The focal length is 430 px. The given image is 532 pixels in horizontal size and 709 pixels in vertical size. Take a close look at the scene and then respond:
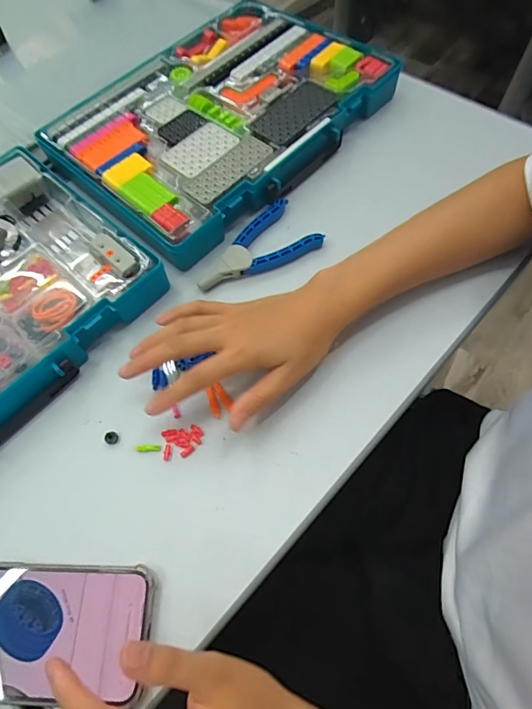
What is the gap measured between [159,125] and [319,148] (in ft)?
0.60

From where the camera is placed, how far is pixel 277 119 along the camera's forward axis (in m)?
0.46

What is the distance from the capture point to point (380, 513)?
485 mm

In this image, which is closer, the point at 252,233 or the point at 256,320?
the point at 256,320

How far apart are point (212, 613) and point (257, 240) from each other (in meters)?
0.33

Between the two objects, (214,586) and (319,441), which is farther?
(319,441)

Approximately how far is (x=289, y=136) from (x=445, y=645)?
53.2cm

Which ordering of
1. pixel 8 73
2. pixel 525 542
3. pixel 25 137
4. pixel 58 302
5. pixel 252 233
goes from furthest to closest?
pixel 8 73
pixel 25 137
pixel 252 233
pixel 58 302
pixel 525 542

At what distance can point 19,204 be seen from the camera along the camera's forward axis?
0.45 meters

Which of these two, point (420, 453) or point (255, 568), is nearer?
point (255, 568)

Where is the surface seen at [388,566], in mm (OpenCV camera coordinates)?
(127, 221, 464)

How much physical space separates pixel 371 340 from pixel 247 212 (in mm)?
191

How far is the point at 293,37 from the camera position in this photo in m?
0.53

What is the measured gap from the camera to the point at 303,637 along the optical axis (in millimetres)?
419

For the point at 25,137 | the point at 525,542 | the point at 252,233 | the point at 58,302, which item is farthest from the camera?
the point at 25,137

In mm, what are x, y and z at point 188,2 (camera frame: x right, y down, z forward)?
(-117, -525, 614)

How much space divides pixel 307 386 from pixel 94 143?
1.161 ft

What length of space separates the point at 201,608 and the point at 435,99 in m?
0.58

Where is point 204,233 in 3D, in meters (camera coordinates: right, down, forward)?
(-0.061, -0.119, 0.416)

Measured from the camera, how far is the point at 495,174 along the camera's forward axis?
39.5cm

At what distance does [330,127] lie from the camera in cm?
46.2

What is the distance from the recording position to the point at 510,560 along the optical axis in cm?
31.3

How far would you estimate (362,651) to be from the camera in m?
0.42
